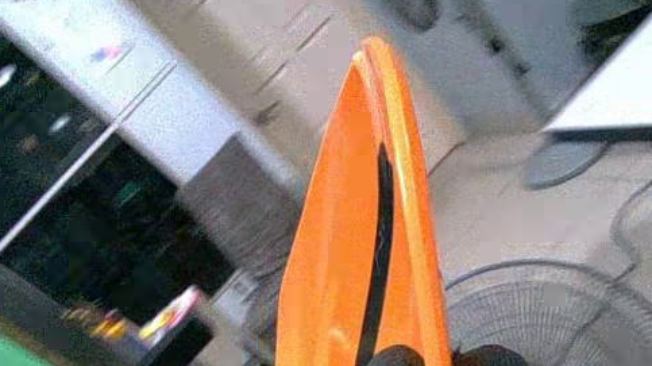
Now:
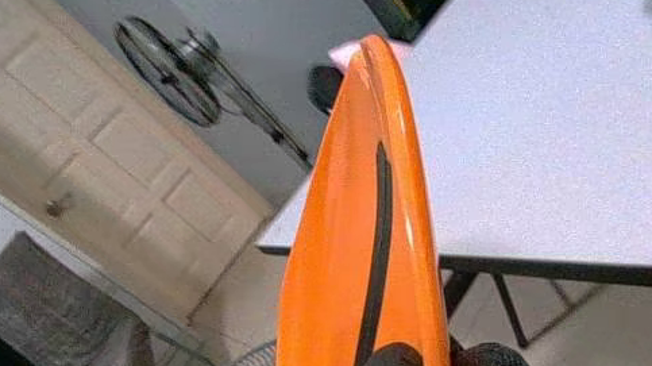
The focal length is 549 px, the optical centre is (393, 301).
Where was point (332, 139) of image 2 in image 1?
moved
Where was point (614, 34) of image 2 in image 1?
out of view
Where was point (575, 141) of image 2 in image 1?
out of view
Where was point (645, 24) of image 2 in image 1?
out of view
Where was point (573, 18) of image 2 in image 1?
out of view
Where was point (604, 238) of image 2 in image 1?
out of view
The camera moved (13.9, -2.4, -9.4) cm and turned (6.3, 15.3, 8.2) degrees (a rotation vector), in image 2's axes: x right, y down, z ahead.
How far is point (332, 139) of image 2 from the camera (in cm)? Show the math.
In image 1: it moved, so can't triangulate
Depth by eye ≈ 18.7 cm
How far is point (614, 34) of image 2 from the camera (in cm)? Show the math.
In image 1: out of view, so can't triangulate
Depth by eye ≈ 38.5 cm
